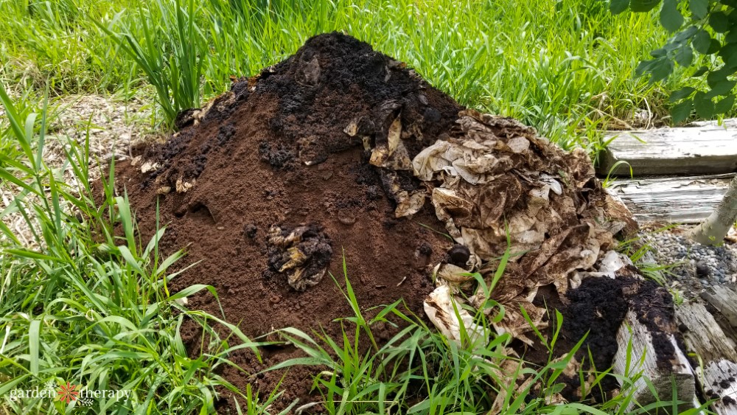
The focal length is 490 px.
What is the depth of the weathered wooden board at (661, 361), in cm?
167.3
